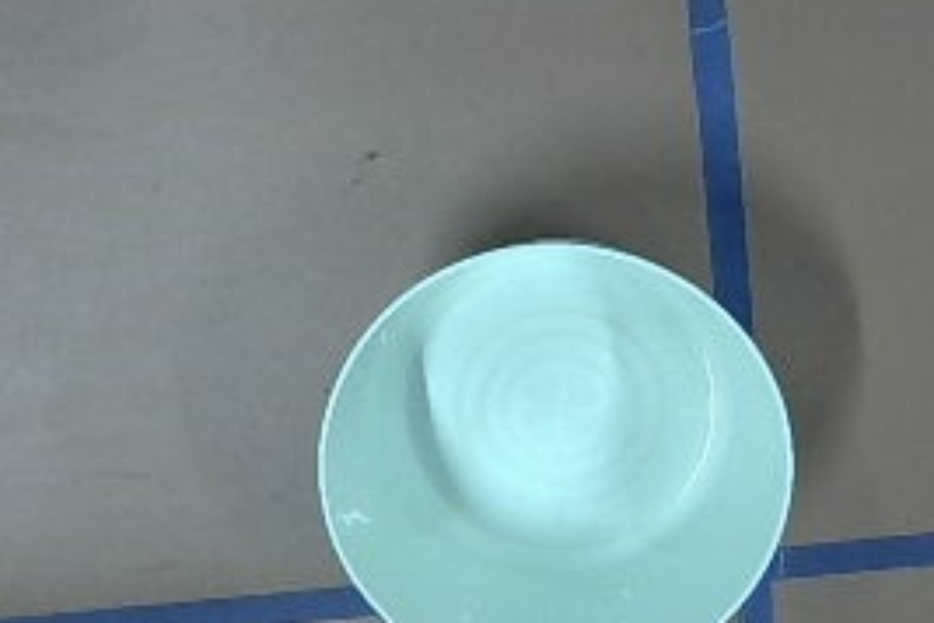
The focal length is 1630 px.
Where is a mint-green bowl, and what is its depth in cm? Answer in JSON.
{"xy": [554, 446], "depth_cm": 45.3}
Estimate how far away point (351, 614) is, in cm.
46.6
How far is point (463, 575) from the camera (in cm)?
44.3
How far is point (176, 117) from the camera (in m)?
0.433
